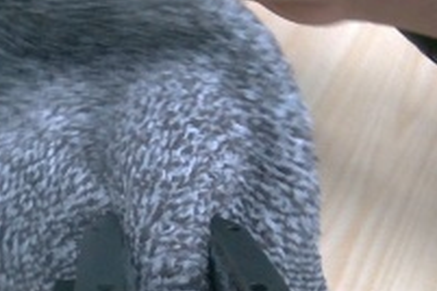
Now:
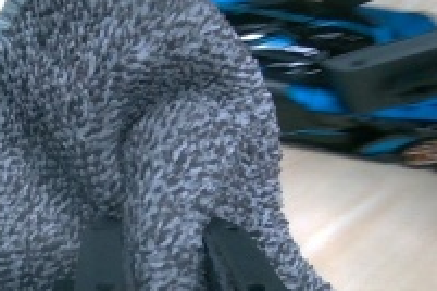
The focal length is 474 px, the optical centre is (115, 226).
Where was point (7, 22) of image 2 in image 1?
out of view
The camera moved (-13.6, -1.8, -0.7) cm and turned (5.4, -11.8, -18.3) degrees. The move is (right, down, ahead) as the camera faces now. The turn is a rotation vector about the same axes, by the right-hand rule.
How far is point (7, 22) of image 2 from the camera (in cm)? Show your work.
In image 1: out of view, so can't triangulate
Depth ≈ 9.1 cm
